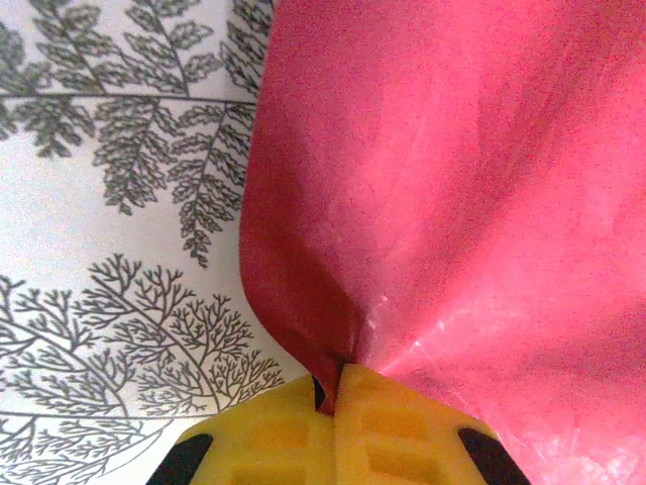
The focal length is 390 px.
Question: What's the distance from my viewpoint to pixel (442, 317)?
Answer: 9.3cm

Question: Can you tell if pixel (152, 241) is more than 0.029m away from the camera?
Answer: Yes

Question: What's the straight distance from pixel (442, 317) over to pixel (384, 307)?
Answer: 1.7cm

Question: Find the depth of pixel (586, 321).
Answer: 10.7cm

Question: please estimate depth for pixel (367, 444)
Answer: 6.0cm

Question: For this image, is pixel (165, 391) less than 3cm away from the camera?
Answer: No

